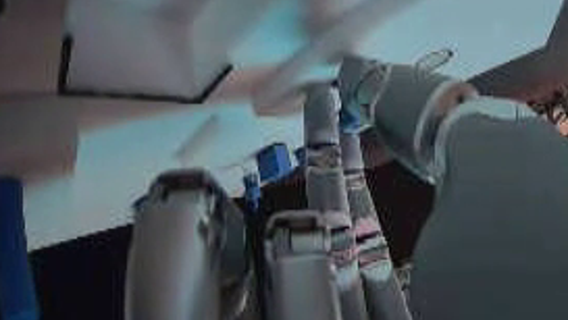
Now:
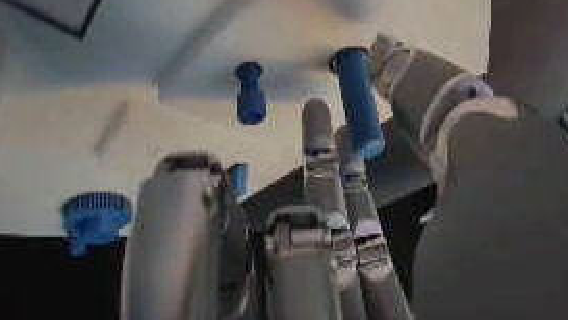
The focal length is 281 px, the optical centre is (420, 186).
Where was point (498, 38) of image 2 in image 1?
[561, 21]
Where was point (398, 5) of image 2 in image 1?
[485, 11]
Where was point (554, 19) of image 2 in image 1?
out of view
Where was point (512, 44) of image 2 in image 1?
out of view
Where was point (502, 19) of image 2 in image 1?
out of view
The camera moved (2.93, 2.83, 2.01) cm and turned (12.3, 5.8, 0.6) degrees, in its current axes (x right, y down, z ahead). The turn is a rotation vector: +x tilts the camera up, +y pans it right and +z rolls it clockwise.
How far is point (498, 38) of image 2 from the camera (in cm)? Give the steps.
Match in image 1: (561, 21)
Lens distortion: too large to triangulate
Depth ≈ 19.1 cm
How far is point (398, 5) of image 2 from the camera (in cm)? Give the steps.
Match in image 1: (485, 11)
Lens distortion: too large to triangulate
Depth ≈ 12.5 cm
